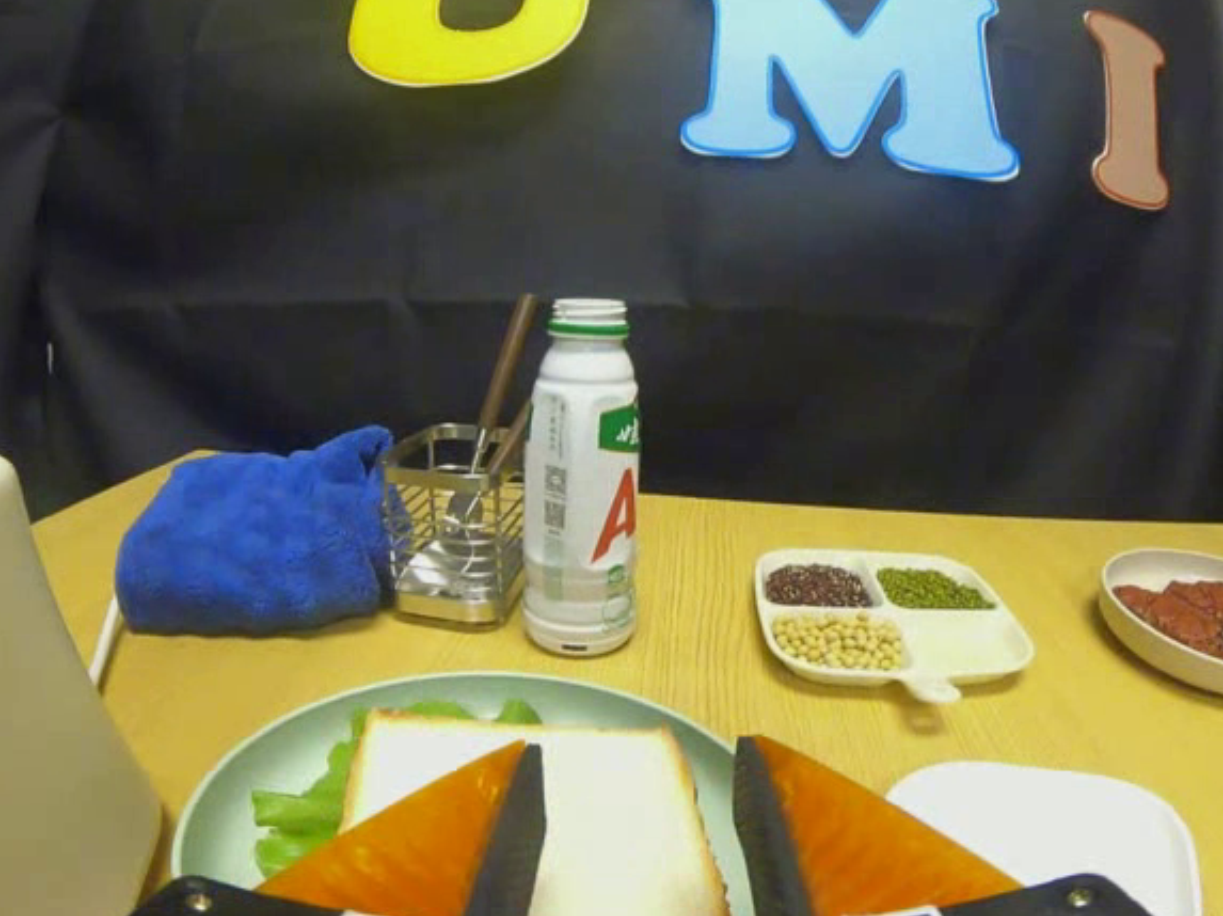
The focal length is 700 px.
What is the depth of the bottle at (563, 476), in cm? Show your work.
Real size ≈ 5.4 cm
Opposite edges: (523, 475), (634, 478)
Size in the image = √((634 - 523)² + (478 - 475)²) = 111 px
Depth = focal length × real size / size in the image = 700 × 5.4 / 111 = 34.1 cm
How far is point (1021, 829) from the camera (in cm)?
21.9
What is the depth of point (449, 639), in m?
0.372
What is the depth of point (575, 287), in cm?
64.7
